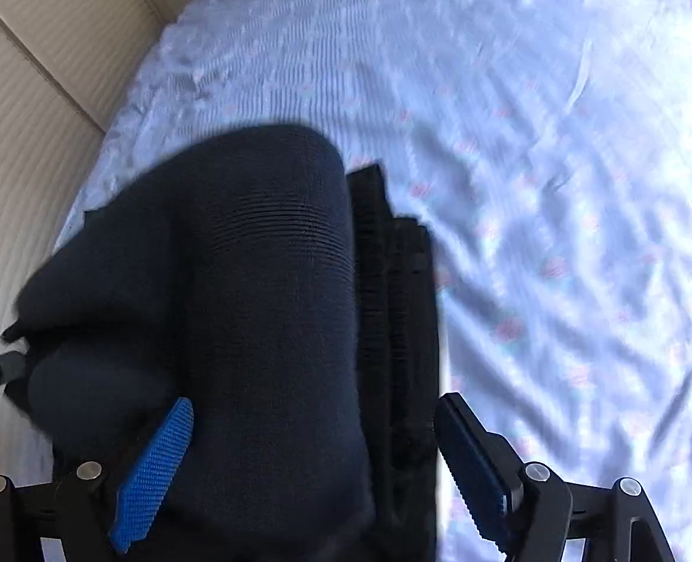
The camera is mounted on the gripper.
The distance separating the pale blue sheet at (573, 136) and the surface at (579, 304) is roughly 19 centimetres.
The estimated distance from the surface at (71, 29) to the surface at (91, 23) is 14 centimetres.
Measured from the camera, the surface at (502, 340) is 25 centimetres away.
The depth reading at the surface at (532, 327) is 25 centimetres.
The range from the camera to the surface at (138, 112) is 54 centimetres.
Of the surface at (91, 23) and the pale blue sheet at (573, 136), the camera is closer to the pale blue sheet at (573, 136).
